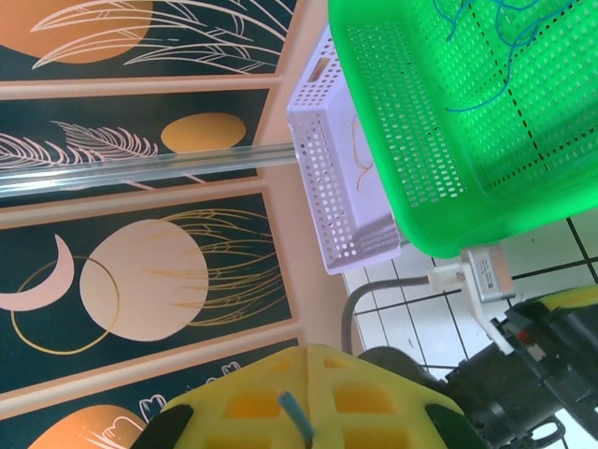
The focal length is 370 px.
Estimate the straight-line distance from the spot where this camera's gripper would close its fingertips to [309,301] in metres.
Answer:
0.771

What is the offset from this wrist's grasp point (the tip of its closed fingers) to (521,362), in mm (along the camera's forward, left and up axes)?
(155, -150, -57)

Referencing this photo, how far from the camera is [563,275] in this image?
0.342 metres

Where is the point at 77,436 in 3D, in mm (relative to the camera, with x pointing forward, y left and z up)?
(663, 402, -377)

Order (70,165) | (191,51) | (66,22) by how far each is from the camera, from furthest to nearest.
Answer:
(70,165) → (191,51) → (66,22)

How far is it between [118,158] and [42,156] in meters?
0.136

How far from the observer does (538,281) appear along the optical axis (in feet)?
1.203

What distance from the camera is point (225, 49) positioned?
0.571 metres

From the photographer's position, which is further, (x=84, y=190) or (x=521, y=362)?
(x=84, y=190)

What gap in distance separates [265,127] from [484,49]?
525 millimetres

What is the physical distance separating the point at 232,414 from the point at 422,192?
380mm

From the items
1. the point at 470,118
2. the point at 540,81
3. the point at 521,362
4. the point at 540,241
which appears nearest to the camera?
the point at 521,362

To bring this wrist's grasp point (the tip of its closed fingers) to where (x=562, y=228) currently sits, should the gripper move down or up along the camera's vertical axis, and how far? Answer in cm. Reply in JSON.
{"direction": "up", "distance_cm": 3.4}

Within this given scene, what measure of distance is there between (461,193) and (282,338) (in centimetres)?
53.8

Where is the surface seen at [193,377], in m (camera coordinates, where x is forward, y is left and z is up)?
(0.744, 0.212, -0.301)

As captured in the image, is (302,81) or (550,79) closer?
(550,79)

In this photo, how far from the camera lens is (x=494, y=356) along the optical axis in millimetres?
263

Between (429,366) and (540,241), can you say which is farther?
(429,366)

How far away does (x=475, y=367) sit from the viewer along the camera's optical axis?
26.8 cm

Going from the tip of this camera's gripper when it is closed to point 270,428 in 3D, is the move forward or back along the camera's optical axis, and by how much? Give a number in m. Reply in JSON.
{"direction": "back", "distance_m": 0.035}

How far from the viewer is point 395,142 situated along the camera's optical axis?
1.389 ft

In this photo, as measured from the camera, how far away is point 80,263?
748 millimetres

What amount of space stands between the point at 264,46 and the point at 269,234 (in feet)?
1.380

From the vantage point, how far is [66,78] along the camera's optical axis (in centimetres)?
54.6

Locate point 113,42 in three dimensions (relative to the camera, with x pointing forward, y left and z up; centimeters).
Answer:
(50.8, 25.7, 25.8)

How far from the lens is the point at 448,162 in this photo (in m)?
0.418

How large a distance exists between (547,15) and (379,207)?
1.121 feet
